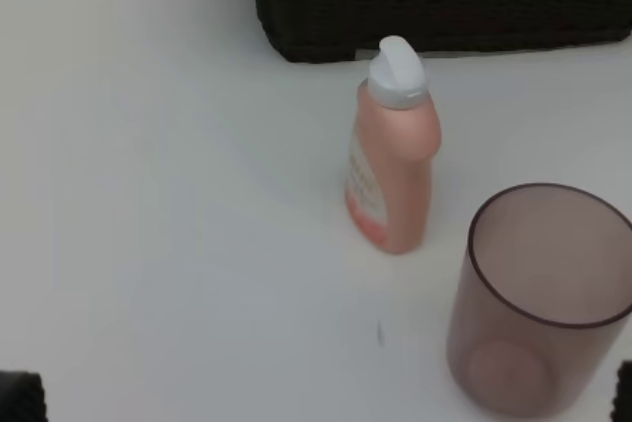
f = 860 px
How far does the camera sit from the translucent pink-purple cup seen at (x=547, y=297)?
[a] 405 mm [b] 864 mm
a
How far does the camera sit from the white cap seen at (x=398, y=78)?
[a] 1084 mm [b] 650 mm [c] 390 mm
c
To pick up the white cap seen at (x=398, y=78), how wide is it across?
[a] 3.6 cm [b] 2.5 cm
b
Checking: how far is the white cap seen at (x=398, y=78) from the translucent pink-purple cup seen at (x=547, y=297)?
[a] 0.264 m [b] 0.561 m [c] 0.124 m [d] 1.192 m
c
